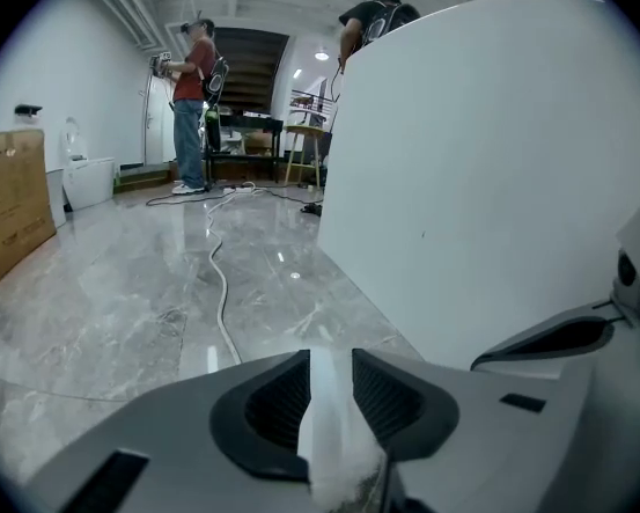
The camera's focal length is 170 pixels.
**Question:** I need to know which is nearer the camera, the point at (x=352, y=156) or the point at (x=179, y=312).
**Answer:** point at (x=179, y=312)

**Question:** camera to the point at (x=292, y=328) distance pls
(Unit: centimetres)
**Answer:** 26.3

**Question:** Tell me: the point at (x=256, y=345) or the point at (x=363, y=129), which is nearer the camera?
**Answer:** point at (x=256, y=345)

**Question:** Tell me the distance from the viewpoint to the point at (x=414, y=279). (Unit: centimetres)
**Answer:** 24.4

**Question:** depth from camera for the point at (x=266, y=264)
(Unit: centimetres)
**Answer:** 42.3

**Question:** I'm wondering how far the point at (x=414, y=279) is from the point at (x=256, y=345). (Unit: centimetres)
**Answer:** 25.6

